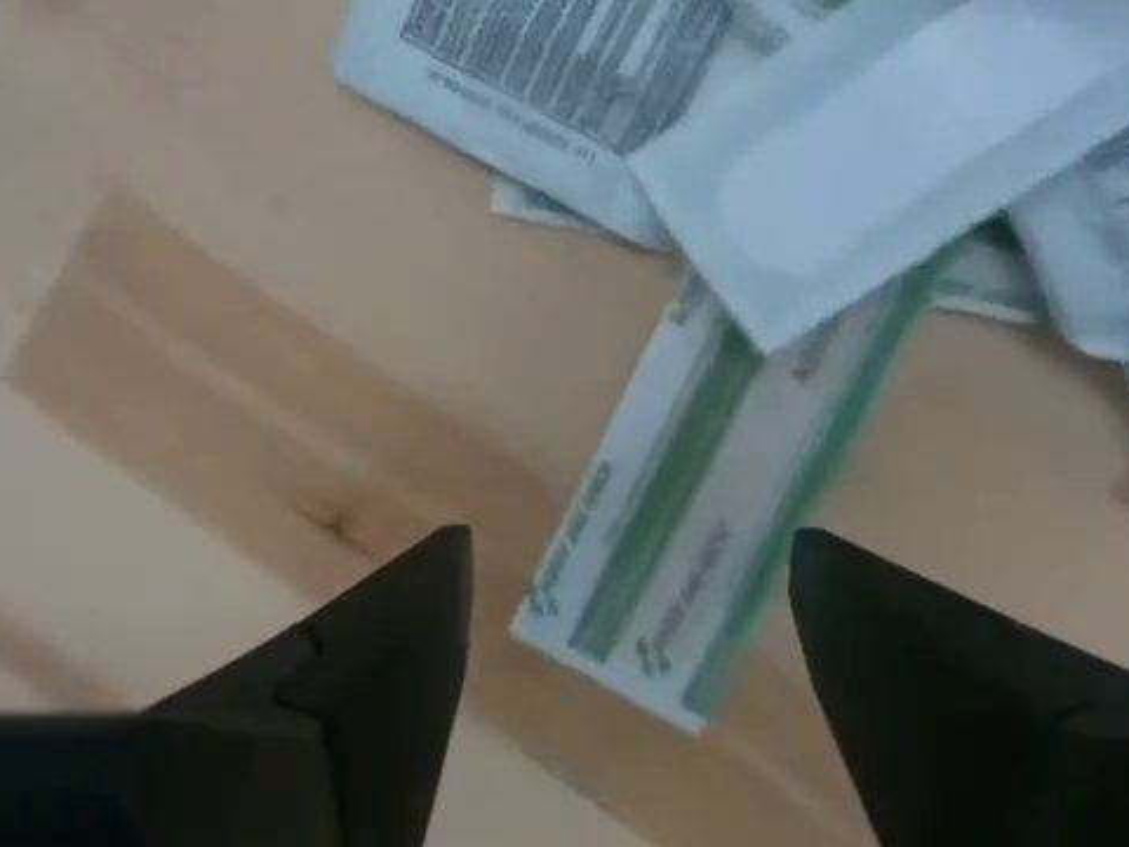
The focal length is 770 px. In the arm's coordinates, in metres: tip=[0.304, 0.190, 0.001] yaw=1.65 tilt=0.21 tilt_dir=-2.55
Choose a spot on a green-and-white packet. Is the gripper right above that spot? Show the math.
Green-and-white packet: pixel (735, 427)
Spot straight below the gripper: (635, 529)
Offset right in the image ≈ 0.014 m
Offset up in the image ≈ 0.016 m
Image right, in the arm's axes = (cos(yaw), sin(yaw)) = (cos(1.65), sin(1.65)) = (-0.079, 0.997)
Image up, in the arm's axes = (-sin(yaw), cos(yaw)) = (-0.997, -0.079)
Move = offset right × image right + offset up × image up = 0.014 × (-0.079, 0.997) + 0.016 × (-0.997, -0.079) = (-0.017, 0.013) m
Target = tip + move = (0.304, 0.190) + (-0.017, 0.013) = (0.287, 0.203) m
Distance to move = √((-0.017)² + 0.013²) = 0.021 m
Lined up (within 0.02 m)? 0.021 ≥ 0.02, so no
